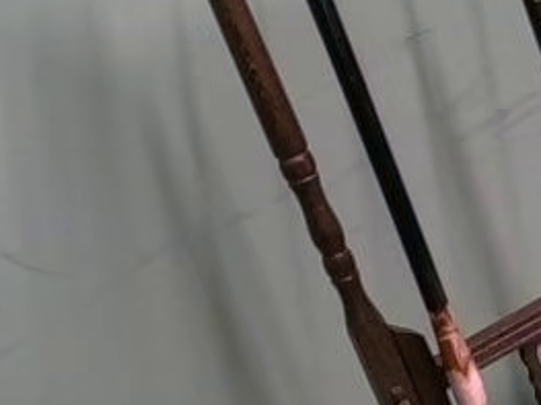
> Please verify whether the lens is less than 200 mm from the spot at x=492, y=136. True or false?
false
> depth of the spot at x=175, y=247
326 mm
> Can you tell how far the spot at x=194, y=5 is from the camera?
319 mm
> What is the depth value of the spot at x=523, y=218?
352 mm
> So how far away from us is the spot at x=430, y=23 in this picture?
336 mm
